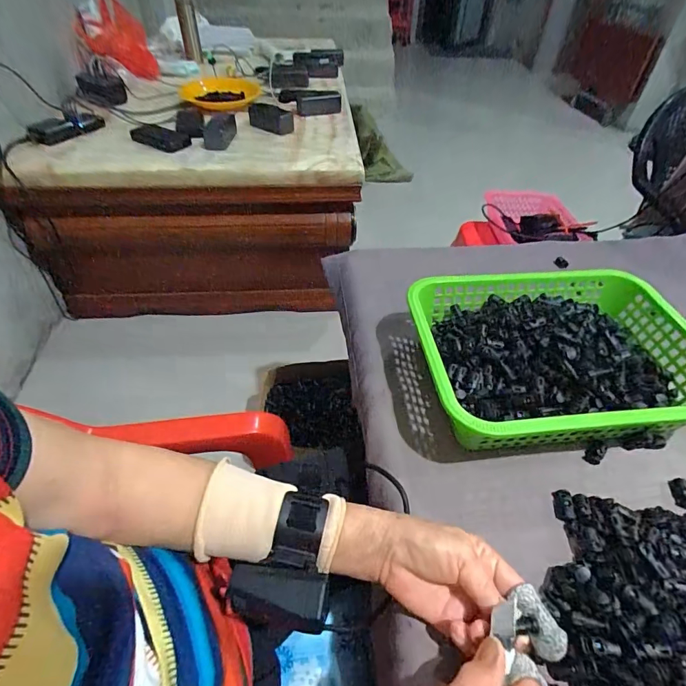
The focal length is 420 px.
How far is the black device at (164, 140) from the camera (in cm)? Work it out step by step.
Opposite edges: (130, 130), (187, 147)
True span ≈ 15.3 cm
Apparent span = √((187 − 130)² + (147 − 130)²) = 59 px
Depth = focal length × true span / apparent span = 420 × 15.3 / 59 = 108.9 cm
